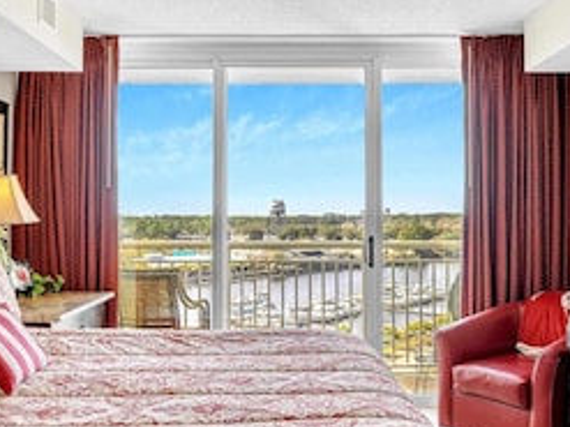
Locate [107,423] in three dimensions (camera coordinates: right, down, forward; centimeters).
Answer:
(-48, 56, 199)

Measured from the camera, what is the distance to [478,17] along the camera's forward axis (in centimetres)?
443

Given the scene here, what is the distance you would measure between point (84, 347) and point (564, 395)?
2.43m

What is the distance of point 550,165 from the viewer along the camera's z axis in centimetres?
486

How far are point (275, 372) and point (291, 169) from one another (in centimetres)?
275

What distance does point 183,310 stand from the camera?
5198 millimetres

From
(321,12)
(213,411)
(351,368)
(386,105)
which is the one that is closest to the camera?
(213,411)

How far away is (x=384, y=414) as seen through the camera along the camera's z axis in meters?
2.04

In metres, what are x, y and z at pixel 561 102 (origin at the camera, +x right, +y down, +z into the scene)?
(1.84, -0.74, 4.88)

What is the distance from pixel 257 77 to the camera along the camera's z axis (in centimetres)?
513

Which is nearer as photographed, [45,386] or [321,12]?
[45,386]

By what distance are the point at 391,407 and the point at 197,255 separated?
316 centimetres

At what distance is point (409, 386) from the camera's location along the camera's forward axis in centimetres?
557

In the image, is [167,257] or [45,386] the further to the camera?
[167,257]

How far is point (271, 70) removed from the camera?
16.6 ft

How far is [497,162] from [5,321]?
3368 millimetres

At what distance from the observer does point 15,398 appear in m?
2.26

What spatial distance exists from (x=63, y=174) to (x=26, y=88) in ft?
2.03

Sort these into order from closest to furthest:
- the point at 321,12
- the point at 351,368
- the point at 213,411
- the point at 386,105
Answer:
the point at 213,411, the point at 351,368, the point at 321,12, the point at 386,105

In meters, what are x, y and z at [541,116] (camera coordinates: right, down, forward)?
(1.69, -0.64, 4.86)

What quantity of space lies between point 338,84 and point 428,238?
126 centimetres

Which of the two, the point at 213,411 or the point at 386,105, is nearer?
the point at 213,411

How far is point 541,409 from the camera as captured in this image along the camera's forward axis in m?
3.81
